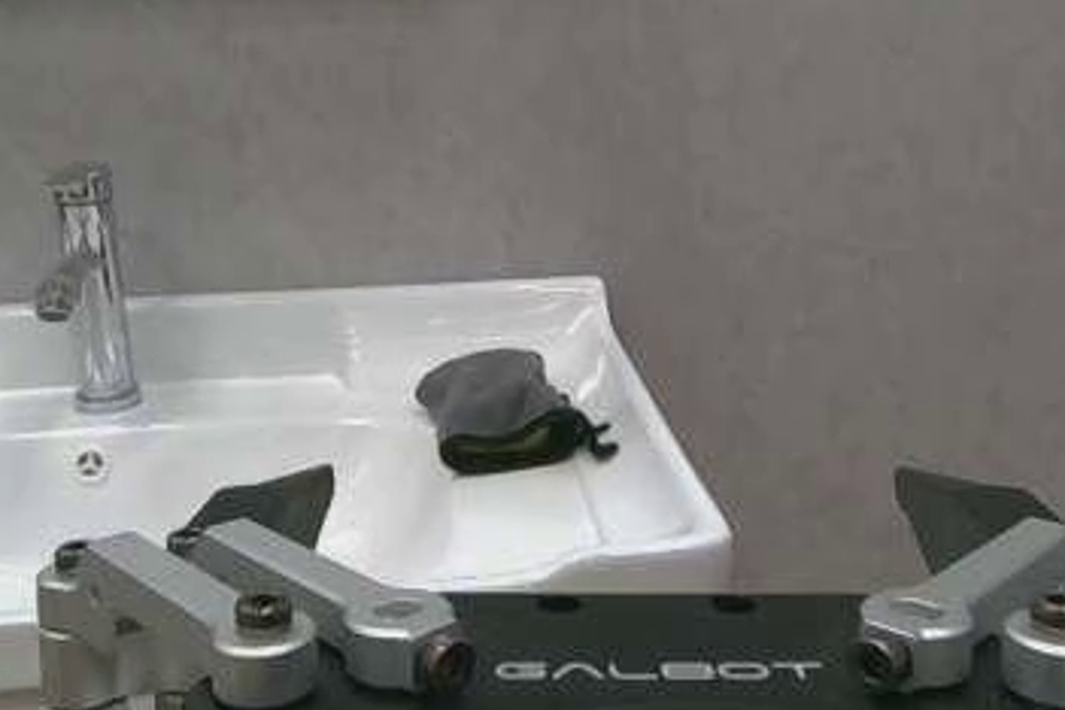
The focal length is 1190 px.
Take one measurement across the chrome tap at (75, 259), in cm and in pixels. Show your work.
Actual size: about 19.3 cm
Opposite edges: (63, 172), (96, 413)
Apparent size = sqrt((96 - 63)^2 + (413 - 172)^2) = 243 px
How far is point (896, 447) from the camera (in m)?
1.10
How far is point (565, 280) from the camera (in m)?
1.02
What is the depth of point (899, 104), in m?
1.04
